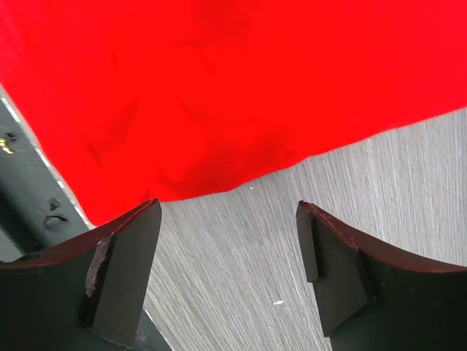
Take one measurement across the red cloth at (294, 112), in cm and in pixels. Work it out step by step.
Actual span ≈ 27.2 cm
Opposite edges: (22, 112), (446, 112)
Span in pixels = 446 - 22 = 424 px
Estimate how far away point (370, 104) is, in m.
0.189
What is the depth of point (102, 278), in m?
0.086
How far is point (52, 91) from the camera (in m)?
0.147
